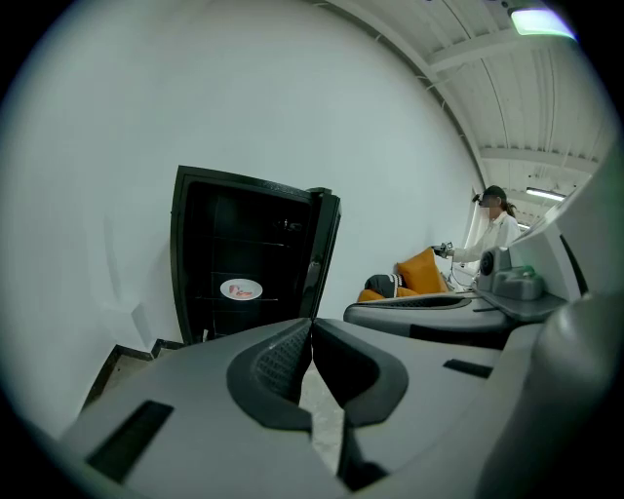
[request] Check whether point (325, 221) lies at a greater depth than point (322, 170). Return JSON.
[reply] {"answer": false}
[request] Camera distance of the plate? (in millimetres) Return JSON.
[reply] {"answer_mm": 527}
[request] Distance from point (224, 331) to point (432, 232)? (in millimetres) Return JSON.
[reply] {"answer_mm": 2101}
